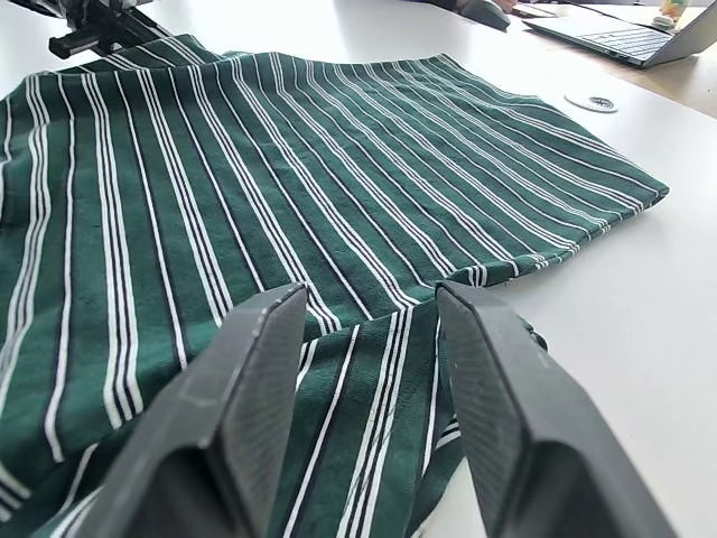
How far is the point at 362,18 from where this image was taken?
1.747 feet

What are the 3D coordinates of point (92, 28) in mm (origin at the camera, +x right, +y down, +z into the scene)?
(-242, -228, 296)

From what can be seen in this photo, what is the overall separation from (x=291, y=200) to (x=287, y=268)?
6.0cm

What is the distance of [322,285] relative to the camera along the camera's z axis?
0.170 metres

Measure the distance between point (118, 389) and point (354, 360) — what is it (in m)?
0.084

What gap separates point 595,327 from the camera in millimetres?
165

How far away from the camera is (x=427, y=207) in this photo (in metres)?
0.219

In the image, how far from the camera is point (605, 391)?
14.3 centimetres

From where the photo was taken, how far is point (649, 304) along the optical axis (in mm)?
177

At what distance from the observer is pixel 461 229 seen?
20.6cm

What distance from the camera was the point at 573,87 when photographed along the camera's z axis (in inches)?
15.16

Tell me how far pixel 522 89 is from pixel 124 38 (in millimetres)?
398

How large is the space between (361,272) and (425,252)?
4.0 cm

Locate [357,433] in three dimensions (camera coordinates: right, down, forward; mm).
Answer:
(-2, 53, 121)

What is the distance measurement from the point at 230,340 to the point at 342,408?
6.9 cm

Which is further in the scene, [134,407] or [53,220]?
[53,220]

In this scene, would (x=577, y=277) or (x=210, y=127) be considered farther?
(x=210, y=127)

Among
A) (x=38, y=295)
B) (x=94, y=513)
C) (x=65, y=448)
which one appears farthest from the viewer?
(x=38, y=295)

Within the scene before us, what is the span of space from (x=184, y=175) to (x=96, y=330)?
0.400ft

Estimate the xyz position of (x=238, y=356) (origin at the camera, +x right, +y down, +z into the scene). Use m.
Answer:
(-0.023, 0.014, 0.063)

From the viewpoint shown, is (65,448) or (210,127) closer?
(65,448)

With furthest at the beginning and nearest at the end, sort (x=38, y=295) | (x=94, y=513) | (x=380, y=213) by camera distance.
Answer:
(x=380, y=213)
(x=38, y=295)
(x=94, y=513)

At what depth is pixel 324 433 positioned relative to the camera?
120 millimetres
